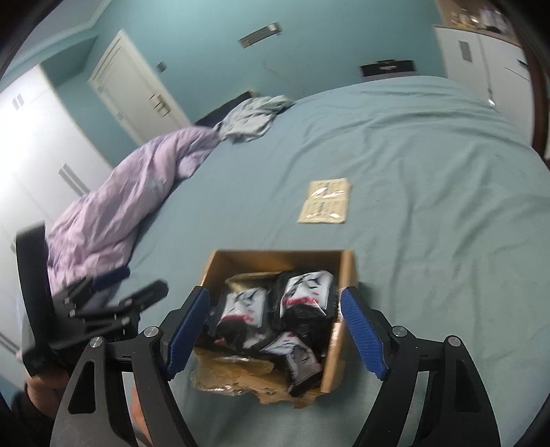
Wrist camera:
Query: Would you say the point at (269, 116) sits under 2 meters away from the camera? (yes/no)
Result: yes
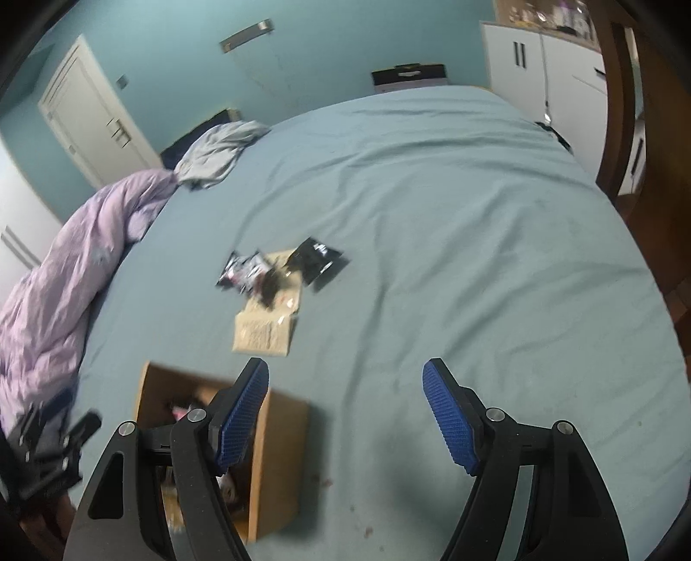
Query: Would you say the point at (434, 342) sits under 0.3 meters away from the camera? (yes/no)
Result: yes
